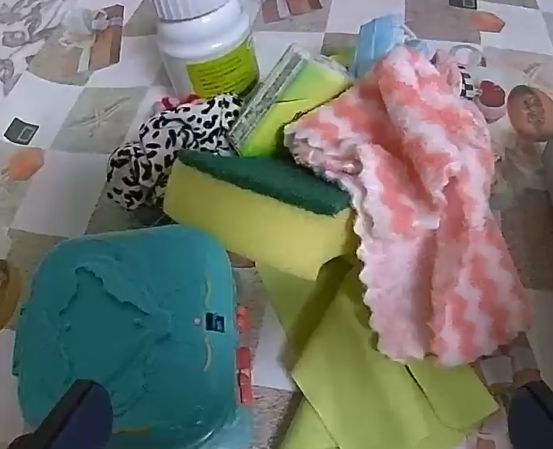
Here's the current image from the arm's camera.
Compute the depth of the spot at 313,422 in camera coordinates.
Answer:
about 0.196 m
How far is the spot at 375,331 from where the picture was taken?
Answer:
about 0.201 m
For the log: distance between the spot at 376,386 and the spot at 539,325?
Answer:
about 0.097 m
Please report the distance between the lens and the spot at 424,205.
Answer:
about 0.183 m
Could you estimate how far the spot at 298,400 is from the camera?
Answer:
about 0.213 m
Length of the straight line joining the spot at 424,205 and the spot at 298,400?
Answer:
about 0.109 m
